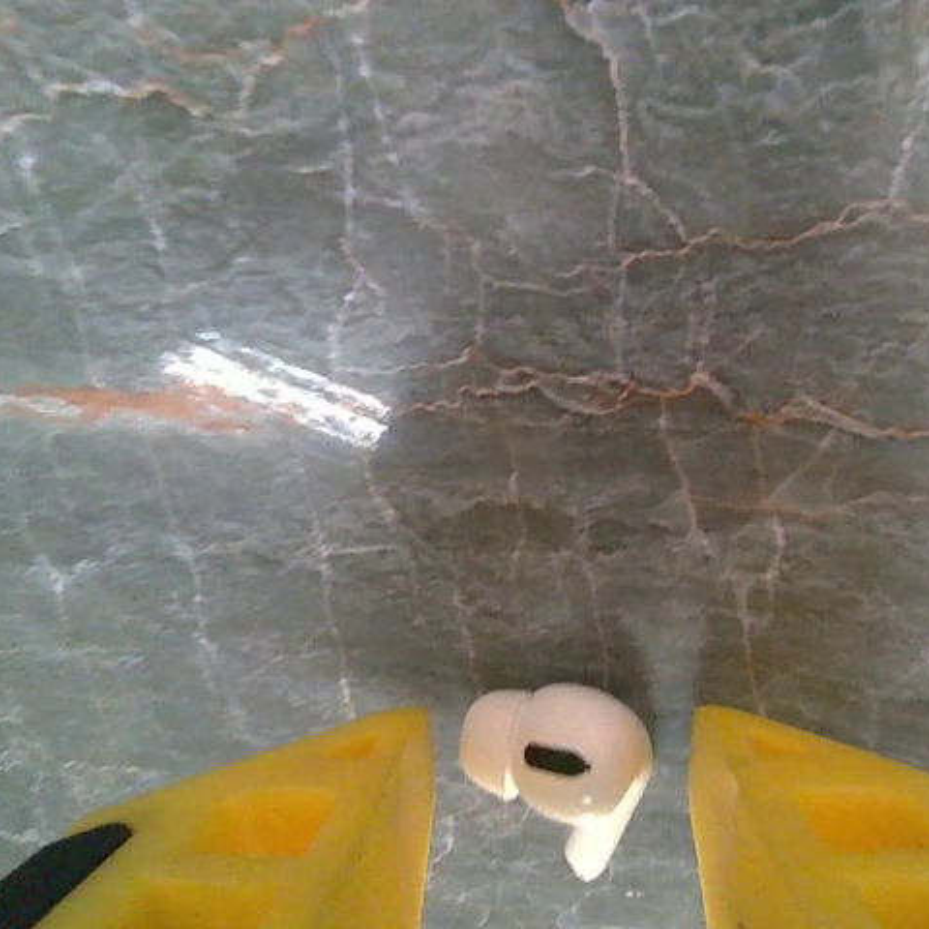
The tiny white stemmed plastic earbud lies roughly 0.008 m from the fingertips.
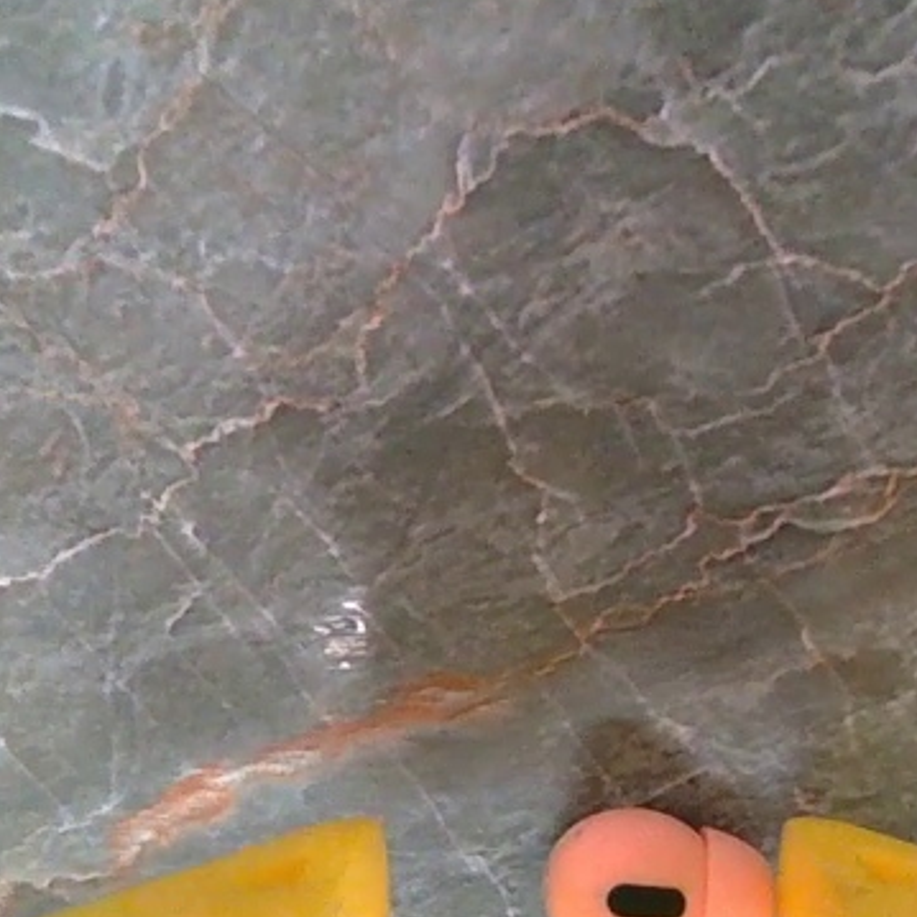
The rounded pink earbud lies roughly 0.007 m from the fingertips.
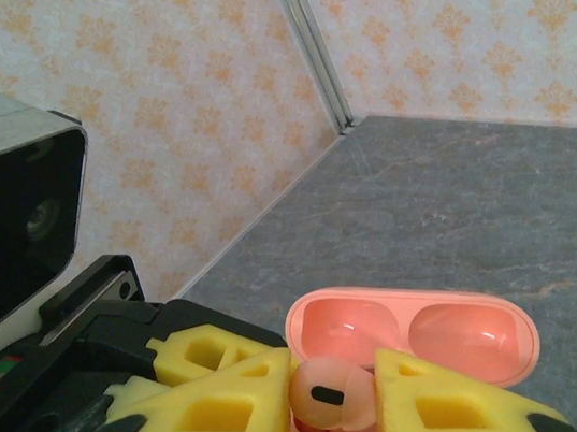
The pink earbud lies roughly 0.006 m from the fingertips.
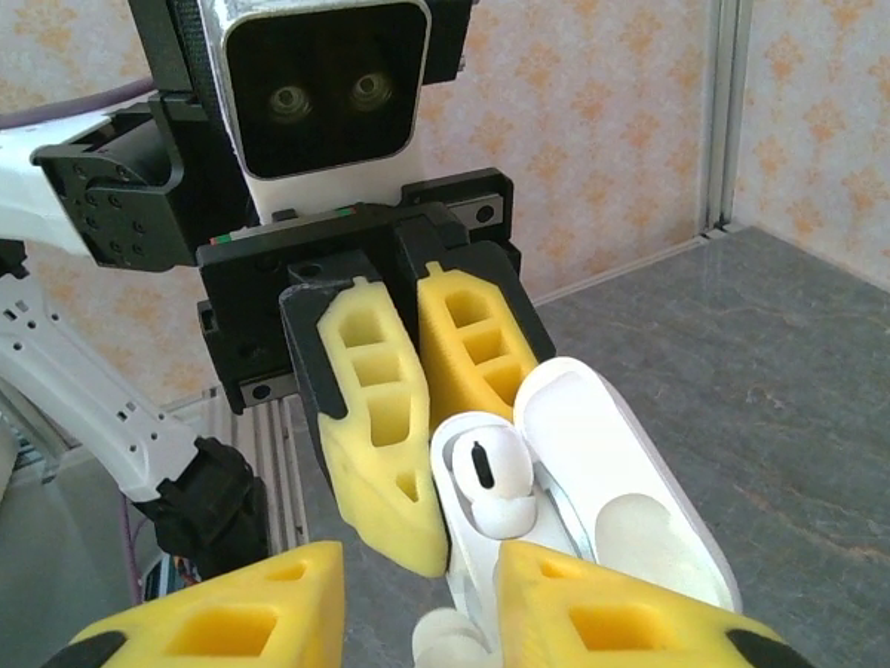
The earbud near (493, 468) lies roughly 0.024 m from the fingertips.
